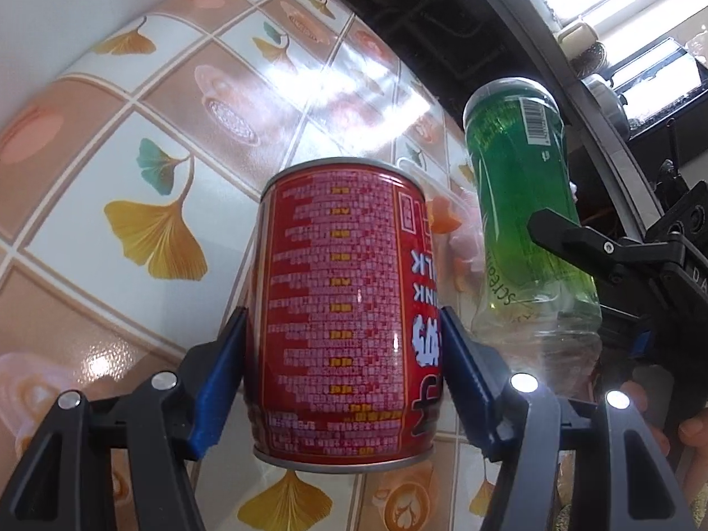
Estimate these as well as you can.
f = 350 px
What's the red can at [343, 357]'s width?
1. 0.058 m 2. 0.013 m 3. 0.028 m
1
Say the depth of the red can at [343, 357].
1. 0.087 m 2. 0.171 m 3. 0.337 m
1
